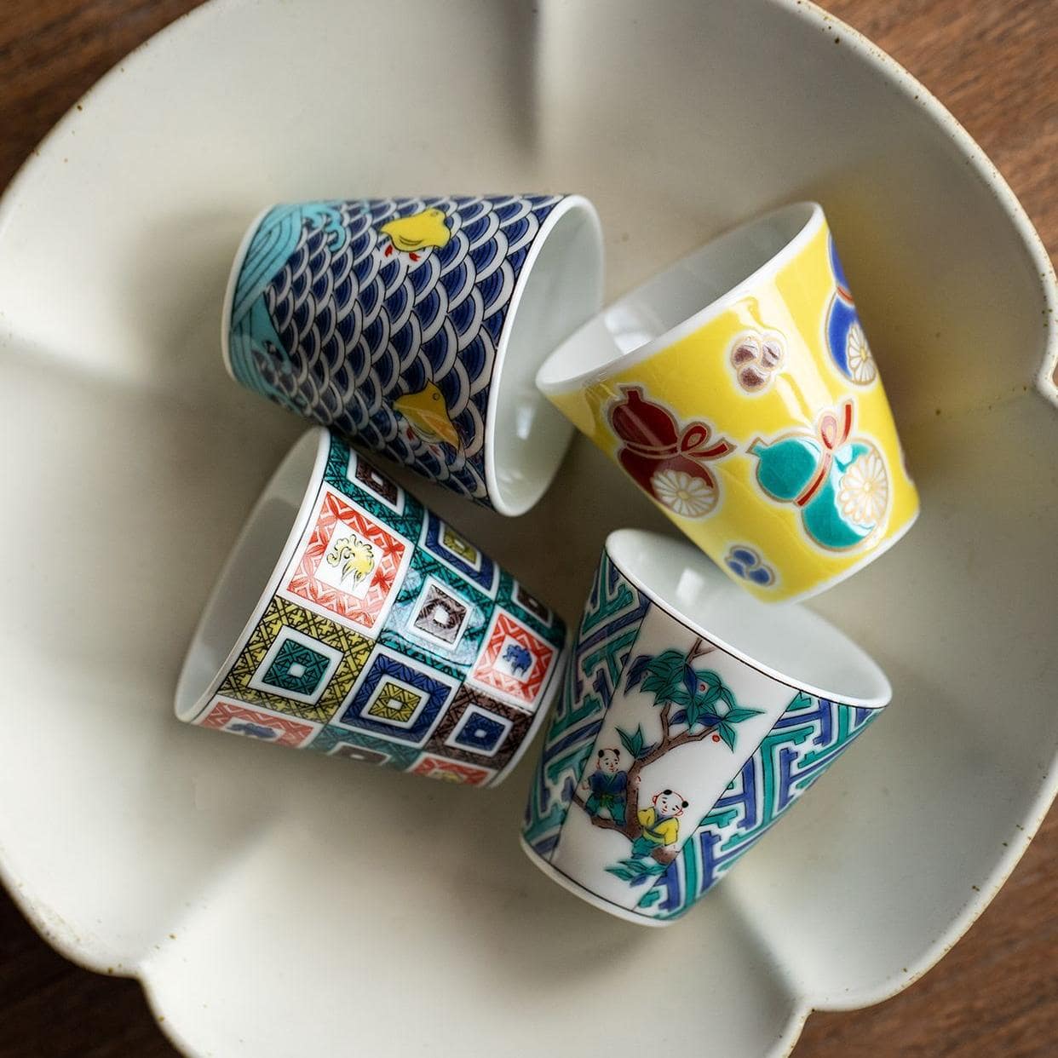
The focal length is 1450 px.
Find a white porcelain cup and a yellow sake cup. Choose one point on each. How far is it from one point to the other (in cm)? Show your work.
White porcelain cup: pixel (685, 729), depth ≈ 23.2 cm
Yellow sake cup: pixel (749, 405), depth ≈ 22.7 cm
Difference in the image plane ≈ 5.2 cm
Depth difference = 23.2 - 22.7 = 0.5 cm
Straight-line distance = sqrt(difference in the image plane^2 + depth difference^2) = sqrt(5.2^2 + 0.5^2) = 5.2 cm
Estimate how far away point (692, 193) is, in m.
0.257
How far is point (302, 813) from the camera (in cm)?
27.0
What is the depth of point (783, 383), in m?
0.227
